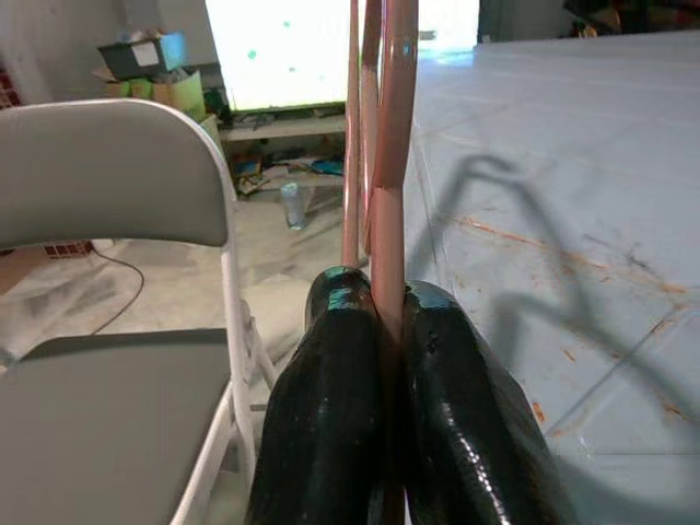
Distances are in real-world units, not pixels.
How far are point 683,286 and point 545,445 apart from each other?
165 mm

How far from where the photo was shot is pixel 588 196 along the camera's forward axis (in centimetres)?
25.5

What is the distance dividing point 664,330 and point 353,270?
0.137 meters

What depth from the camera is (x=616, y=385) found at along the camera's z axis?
0.148 meters

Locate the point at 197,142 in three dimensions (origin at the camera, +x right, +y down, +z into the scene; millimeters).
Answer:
(-199, -149, 554)

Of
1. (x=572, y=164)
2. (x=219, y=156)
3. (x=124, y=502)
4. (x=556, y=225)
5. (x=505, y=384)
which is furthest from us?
(x=219, y=156)

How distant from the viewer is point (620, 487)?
121mm

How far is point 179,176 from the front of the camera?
1.839 ft

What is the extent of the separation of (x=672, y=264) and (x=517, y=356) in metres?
0.094

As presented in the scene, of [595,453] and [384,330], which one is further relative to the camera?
[595,453]

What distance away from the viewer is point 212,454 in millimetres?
527

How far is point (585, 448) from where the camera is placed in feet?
0.430

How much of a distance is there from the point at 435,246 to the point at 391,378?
154 millimetres

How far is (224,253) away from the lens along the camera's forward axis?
58.3cm

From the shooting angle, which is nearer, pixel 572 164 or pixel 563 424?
pixel 563 424

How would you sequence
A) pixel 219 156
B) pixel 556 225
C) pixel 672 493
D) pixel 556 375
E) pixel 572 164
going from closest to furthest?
pixel 672 493 → pixel 556 375 → pixel 556 225 → pixel 572 164 → pixel 219 156

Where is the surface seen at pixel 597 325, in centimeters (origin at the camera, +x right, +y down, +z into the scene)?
(9.2, 2.4, 17.1)

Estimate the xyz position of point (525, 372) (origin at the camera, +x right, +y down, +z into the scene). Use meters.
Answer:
(0.058, 0.038, 0.155)

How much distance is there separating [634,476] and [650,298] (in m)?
0.084

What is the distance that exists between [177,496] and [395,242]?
494mm

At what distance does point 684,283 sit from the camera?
7.33 inches

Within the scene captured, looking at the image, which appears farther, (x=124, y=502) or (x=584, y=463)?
(x=124, y=502)

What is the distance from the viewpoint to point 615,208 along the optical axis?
9.50 inches
